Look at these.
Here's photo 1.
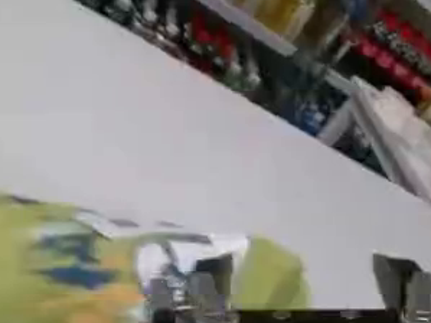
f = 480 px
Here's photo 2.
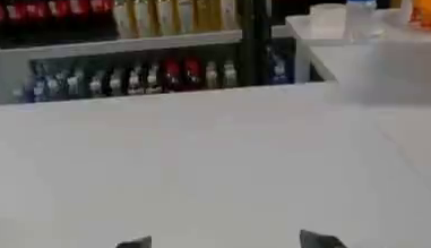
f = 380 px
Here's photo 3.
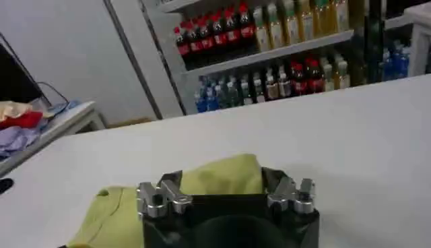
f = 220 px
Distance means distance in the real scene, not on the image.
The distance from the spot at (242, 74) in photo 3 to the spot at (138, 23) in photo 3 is 1.04 meters.
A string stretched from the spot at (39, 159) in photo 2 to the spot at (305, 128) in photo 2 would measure 0.36 meters.
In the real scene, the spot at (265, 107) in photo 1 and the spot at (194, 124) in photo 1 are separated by 0.95 meters, point to point.
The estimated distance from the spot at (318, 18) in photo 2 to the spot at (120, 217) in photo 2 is 0.86 meters.
